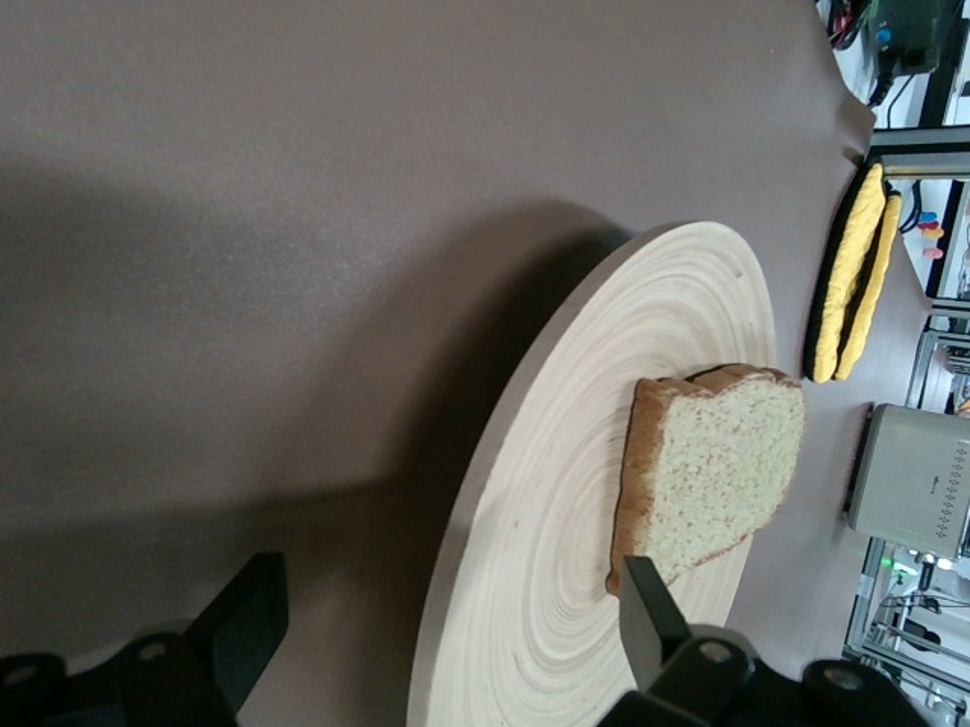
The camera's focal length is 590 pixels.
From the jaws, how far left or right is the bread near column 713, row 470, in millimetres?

Maybe 130 mm right.

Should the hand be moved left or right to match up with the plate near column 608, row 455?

Right for the plate near column 608, row 455.

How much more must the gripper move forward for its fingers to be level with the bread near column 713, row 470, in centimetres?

About 15.2 cm.

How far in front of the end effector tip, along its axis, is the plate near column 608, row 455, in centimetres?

11.9 cm or so.

